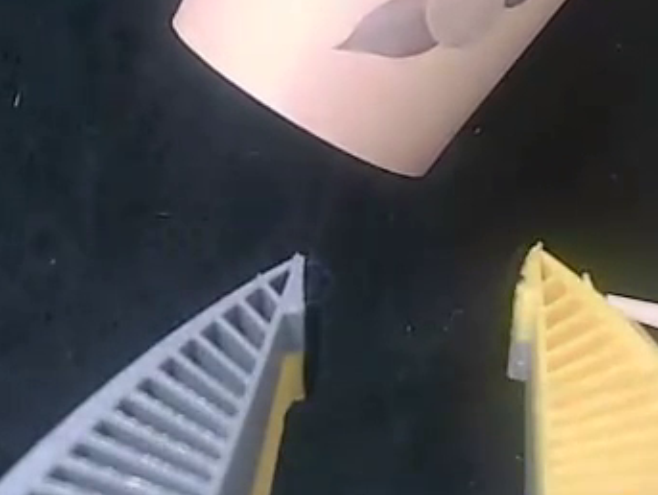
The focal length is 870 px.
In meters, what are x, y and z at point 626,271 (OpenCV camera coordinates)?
(0.062, 0.005, 0.180)

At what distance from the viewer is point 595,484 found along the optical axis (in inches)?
3.53

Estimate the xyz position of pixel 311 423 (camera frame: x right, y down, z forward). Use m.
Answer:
(-0.003, 0.037, 0.193)

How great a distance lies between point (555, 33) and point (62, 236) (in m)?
0.115

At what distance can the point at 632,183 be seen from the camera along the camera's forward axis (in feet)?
0.583

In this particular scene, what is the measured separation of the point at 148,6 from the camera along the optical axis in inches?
7.42

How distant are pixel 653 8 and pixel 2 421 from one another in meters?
0.165

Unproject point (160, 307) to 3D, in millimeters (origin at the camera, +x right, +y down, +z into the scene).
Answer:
(-36, 13, 195)

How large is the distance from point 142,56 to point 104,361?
0.218 feet

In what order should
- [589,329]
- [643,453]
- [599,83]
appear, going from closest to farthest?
[643,453] < [589,329] < [599,83]

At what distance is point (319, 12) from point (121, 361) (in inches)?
3.97

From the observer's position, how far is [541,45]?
6.98 inches

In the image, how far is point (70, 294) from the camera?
198mm

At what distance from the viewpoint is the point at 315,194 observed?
0.615ft

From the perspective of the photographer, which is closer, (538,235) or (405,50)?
(405,50)

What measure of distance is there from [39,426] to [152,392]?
0.108 metres

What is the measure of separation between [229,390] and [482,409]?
94 mm

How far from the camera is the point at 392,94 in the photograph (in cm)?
13.4

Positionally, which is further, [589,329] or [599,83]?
[599,83]

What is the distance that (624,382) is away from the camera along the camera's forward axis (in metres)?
0.104

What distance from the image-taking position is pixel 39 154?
0.195 meters

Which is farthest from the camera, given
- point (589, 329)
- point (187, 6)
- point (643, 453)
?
point (187, 6)

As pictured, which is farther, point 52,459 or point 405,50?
point 405,50
